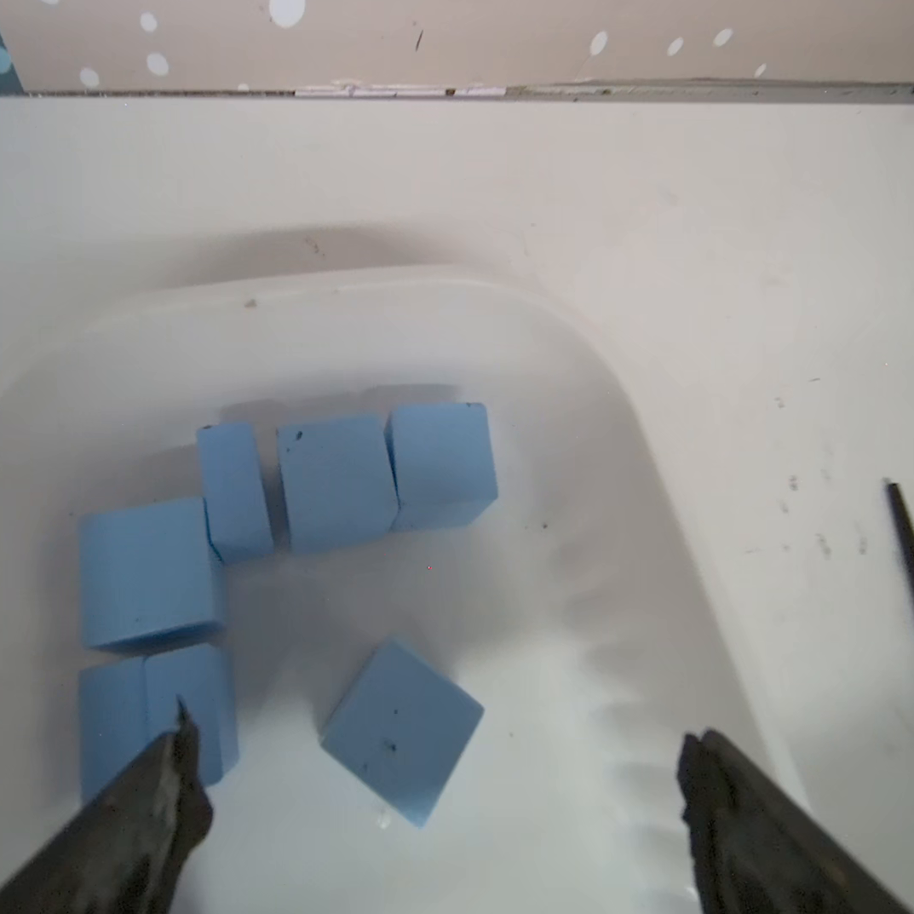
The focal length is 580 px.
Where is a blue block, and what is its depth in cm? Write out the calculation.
Pixel: (401, 727)
Edge pixels: (349, 689), (453, 768)
Apparent size = sqrt((453 - 349)^2 + (768 - 689)^2) = 131 px
Actual size ≈ 3.1 cm
Depth = focal length * actual size / apparent size = 580 * 3.1 / 131 = 13.7 cm
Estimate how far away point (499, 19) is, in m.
0.280
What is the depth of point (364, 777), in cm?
13.6
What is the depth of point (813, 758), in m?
0.192
